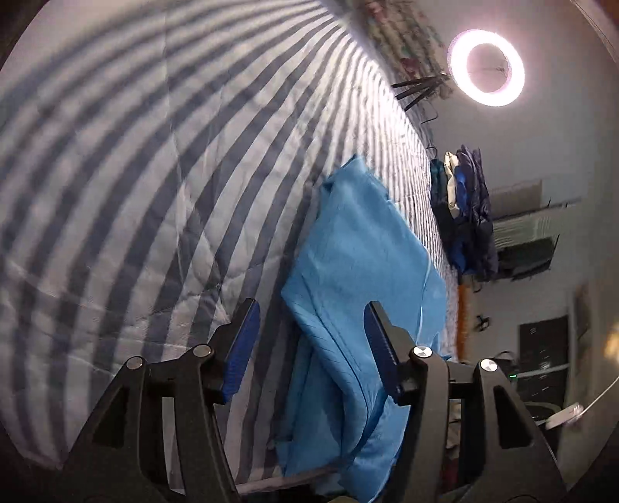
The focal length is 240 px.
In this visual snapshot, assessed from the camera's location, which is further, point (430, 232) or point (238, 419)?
point (430, 232)

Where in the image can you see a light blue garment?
(360, 271)

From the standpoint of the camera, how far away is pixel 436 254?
0.55m

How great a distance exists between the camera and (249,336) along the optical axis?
10.1 cm

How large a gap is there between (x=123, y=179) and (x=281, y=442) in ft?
0.69

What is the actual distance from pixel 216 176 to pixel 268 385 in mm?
147

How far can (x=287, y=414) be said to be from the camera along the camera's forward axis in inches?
5.92

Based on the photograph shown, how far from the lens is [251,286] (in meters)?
0.15

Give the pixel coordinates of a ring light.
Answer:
(486,68)

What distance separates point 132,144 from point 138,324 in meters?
0.10

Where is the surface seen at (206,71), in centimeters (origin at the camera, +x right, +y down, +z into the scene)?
(-8.5, -14.3, 13.9)

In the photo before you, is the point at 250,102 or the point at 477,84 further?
the point at 477,84

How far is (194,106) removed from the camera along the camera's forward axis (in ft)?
0.43

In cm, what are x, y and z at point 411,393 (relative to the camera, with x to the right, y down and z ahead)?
(3.4, 4.9, 6.3)

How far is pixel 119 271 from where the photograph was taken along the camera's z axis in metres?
0.09

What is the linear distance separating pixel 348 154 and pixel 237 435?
0.31 metres

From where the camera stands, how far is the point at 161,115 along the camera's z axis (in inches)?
4.44

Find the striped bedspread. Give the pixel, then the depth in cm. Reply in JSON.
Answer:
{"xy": [135, 194], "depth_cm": 10.1}

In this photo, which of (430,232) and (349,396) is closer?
(349,396)

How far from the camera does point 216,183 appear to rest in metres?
0.14
